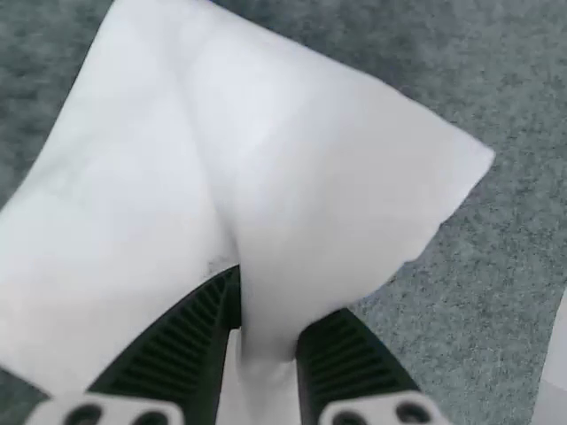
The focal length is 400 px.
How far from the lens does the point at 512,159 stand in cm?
30.8

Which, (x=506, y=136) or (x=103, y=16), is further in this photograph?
(x=506, y=136)

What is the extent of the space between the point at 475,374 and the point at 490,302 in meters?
0.061

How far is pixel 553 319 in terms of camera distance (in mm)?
349

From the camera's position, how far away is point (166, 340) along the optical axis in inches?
3.72

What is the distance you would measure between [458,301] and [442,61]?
0.177m

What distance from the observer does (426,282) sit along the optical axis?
0.296 meters

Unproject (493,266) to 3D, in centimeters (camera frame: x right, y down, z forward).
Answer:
(16.0, 4.2, 31.7)

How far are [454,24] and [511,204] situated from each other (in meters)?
0.143

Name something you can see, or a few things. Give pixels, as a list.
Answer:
- white shirt (249,177)

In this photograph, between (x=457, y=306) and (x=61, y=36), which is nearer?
(x=61, y=36)

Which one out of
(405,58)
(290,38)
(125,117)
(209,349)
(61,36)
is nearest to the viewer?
(209,349)

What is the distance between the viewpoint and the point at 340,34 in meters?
0.246

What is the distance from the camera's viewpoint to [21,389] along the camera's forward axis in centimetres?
20.9

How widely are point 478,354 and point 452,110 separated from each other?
19.5cm

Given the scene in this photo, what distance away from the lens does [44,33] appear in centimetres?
19.3

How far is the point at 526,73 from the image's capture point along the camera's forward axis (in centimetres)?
30.2

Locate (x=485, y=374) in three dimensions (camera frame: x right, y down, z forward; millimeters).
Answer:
(159, 132, 329)
